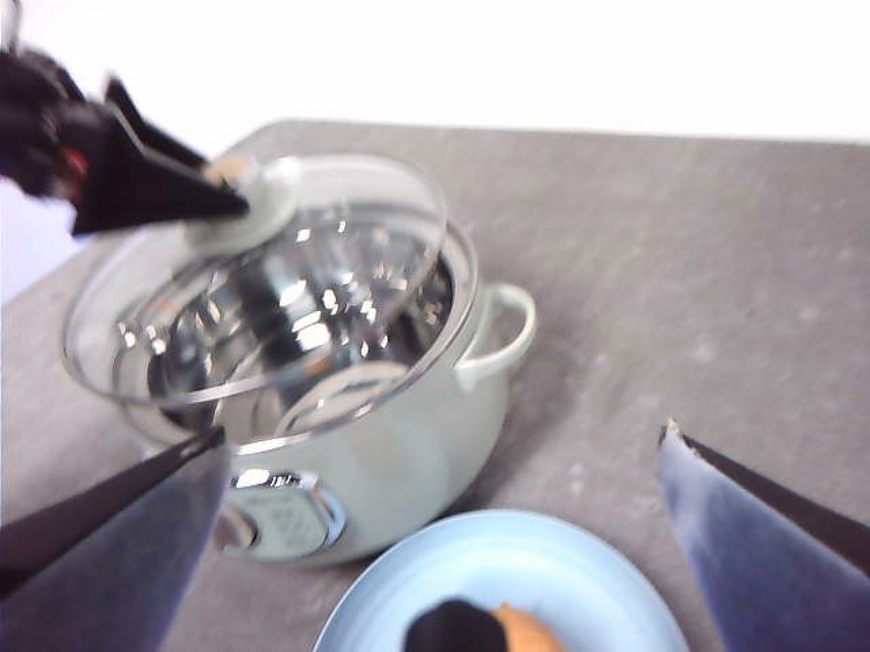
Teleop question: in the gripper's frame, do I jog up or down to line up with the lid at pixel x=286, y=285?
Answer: You'd move down.
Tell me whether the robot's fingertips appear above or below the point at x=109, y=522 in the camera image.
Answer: In the camera image, the robot's fingertips are above the point at x=109, y=522.
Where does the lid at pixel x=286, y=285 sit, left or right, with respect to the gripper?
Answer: Should be left.
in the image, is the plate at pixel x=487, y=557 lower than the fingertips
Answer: Yes.
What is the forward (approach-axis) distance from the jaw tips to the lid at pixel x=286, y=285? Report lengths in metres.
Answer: The lid at pixel x=286, y=285: 0.337 m.
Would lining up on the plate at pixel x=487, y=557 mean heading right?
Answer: yes
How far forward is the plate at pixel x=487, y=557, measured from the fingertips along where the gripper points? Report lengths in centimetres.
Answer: About 18.1 cm.
